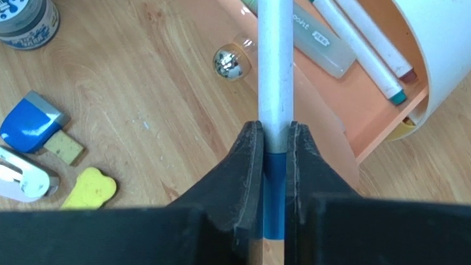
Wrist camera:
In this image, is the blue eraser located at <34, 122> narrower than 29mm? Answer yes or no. no
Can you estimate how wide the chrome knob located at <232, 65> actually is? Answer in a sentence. The chrome knob located at <232, 65> has a width of 20mm.
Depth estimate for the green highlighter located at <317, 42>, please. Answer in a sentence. From the lens, the green highlighter located at <317, 42> is about 271mm away.
